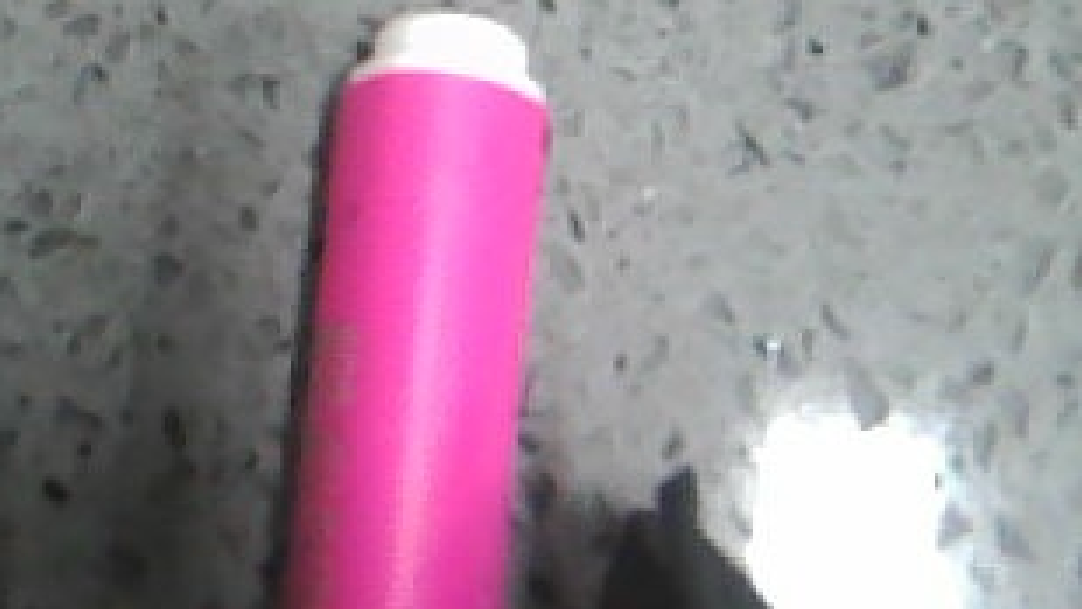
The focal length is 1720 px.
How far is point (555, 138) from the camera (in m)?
0.140
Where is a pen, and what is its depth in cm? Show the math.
Pixel: (407, 572)
Edge pixels: (292, 531), (509, 553)
Span in pixels = √((509 - 292)² + (553 - 531)²) = 218 px
True span ≈ 1.6 cm
Distance from the camera = focal length · true span / span in pixels = 1720 · 1.6 / 218 = 12.6 cm
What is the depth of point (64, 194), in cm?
14.2
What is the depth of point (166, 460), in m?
0.136
